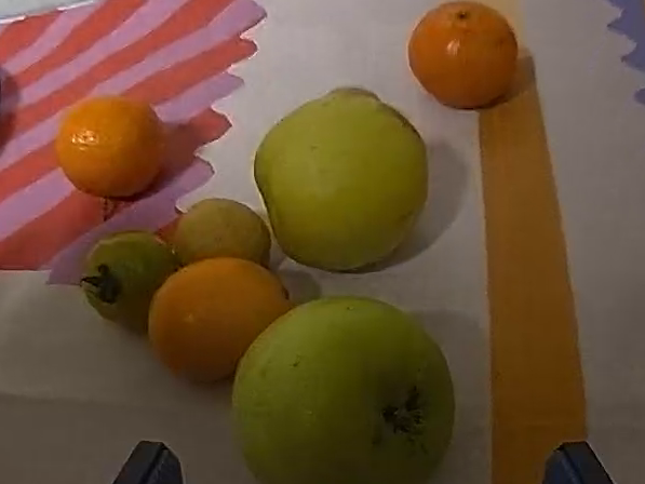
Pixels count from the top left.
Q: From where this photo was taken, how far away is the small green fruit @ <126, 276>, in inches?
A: About 7.1 in.
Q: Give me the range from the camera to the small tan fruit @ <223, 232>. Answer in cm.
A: About 18.9 cm.
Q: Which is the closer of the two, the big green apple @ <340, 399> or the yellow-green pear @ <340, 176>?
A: The big green apple.
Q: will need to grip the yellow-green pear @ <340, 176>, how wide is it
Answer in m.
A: About 0.047 m.
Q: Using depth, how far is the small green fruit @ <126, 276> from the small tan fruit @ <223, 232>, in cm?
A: About 3.0 cm.
